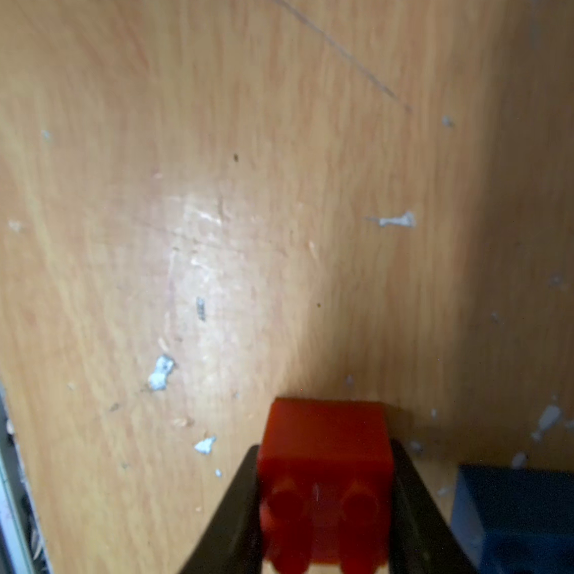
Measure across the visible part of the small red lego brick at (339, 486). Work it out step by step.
Real span ≈ 3.0 cm
Endpoints: (260, 486), (391, 486)
Apparent span = 391 − 260 = 131 px
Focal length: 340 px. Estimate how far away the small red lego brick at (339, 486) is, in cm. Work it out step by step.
Distance = focal length × real span ÷ apparent span = 340 × 3.0 ÷ 131 = 7.8 cm
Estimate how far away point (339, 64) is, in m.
0.07
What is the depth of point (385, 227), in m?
0.08
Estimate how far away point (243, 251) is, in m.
0.09
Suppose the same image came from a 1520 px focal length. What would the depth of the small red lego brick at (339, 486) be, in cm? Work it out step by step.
Distance = focal length × real span ÷ apparent span = 1520 × 3.0 ÷ 131 = 34.8 cm
